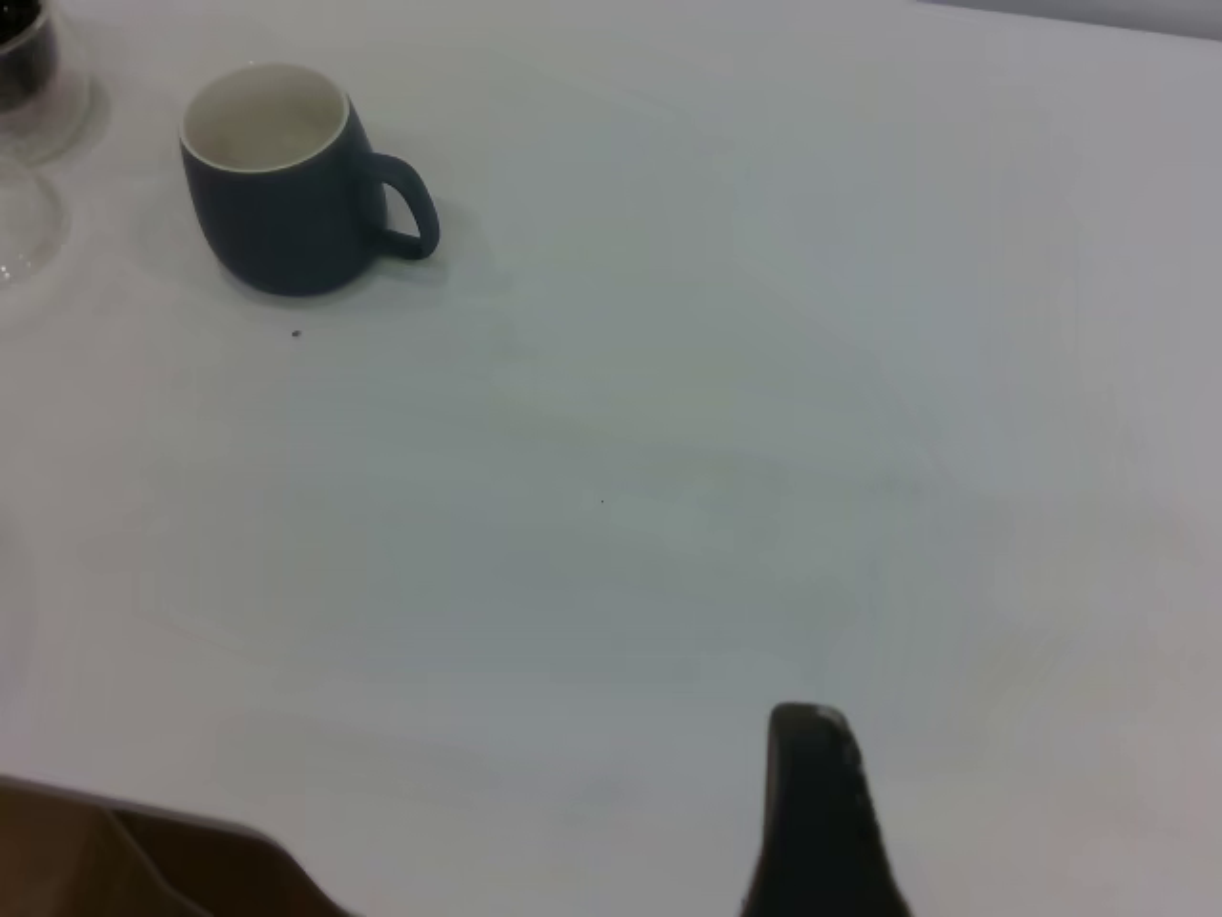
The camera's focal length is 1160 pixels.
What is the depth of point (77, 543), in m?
0.53
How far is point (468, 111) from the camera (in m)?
0.68
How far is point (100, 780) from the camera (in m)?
0.47
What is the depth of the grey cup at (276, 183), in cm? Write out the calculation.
Actual span ≈ 9.2 cm
Endpoints: (195, 212), (373, 149)
Apparent span = √((373 - 195)² + (212 - 149)²) = 189 px
Depth = focal length · actual span / apparent span = 1160 · 9.2 / 189 = 56.5 cm
